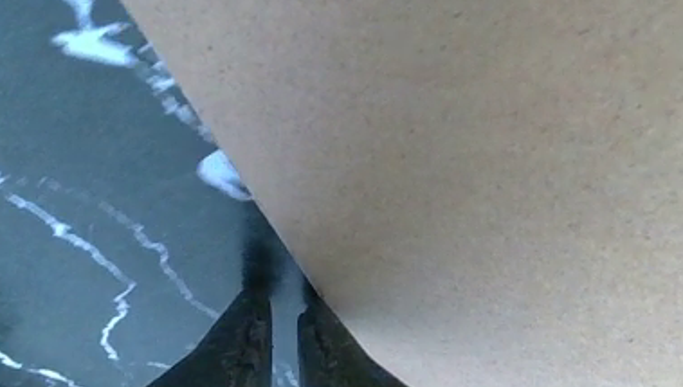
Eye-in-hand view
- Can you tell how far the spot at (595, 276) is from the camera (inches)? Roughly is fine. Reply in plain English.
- The camera sees the spot at (595, 276) at a depth of 5 inches.
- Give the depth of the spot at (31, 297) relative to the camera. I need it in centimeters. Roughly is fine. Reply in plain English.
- In this image, the depth of the spot at (31, 297) is roughly 15 centimeters.
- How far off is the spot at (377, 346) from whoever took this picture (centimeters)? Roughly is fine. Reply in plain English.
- The spot at (377, 346) is at a depth of 15 centimeters.
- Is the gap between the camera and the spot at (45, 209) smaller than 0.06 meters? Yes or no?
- no
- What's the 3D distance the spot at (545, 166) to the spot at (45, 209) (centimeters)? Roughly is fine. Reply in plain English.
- From the spot at (545, 166) to the spot at (45, 209) it is 8 centimeters.
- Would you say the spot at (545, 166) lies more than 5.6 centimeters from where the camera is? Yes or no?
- yes
